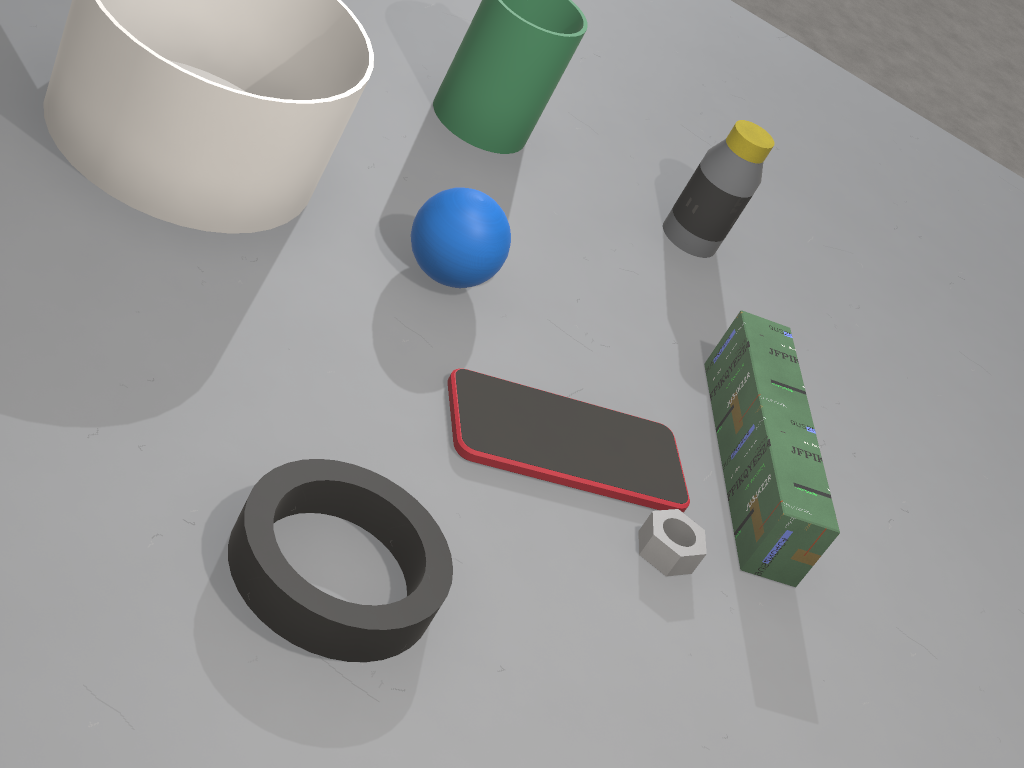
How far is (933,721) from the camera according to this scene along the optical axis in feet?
2.98

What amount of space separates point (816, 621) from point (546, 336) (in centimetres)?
23.5

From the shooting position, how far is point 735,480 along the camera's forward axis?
0.97 m

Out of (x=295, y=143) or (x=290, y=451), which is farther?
(x=295, y=143)

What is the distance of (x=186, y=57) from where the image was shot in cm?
105.2

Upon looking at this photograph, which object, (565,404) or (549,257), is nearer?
(565,404)

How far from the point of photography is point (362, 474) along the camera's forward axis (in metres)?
0.82

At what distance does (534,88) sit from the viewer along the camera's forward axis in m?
1.12

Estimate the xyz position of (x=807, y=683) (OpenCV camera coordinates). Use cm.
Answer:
(15.6, 15.8, 88.6)

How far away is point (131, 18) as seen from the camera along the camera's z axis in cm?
101.6

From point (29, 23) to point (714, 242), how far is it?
0.47 m

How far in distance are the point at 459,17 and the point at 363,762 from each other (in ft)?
2.32

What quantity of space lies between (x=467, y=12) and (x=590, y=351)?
381mm

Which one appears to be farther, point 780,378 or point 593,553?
point 780,378

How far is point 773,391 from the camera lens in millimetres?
987

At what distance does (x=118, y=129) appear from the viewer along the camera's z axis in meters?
0.91

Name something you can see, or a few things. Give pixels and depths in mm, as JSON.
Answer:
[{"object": "ball", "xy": [460, 237], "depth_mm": 968}, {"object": "nut", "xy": [672, 542], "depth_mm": 896}]

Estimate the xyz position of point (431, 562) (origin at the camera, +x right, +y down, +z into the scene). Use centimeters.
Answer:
(-3.8, 8.5, 79.5)
